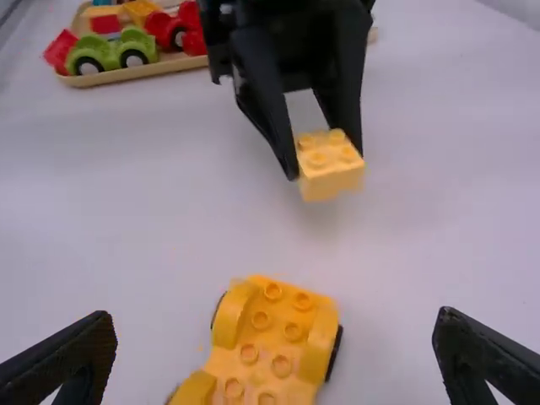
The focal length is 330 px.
### Which sideways nudge to the dark wheel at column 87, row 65 is the risky one with the yellow block at column 331, row 164 nearby, left or right from the camera's view?
Options: left | right
right

### When the gripper slides sideways to push the dark wheel, which side of the gripper trails, left or right, from the camera's view?
Options: right | left
right

### If you set aside whichever of the yellow block at column 331, row 164 and the dark wheel is farther from the camera, is the dark wheel what remains?
Options: no | yes
no

### Would the yellow block at column 331, row 164 lead if the yellow block at column 331, row 164 and the dark wheel got reeled in toward the camera together?
Options: yes | no
yes

### Rejecting the object shown higher in the frame, which of the yellow block at column 331, row 164 or the dark wheel would be chosen?
Options: the dark wheel | the yellow block
the yellow block

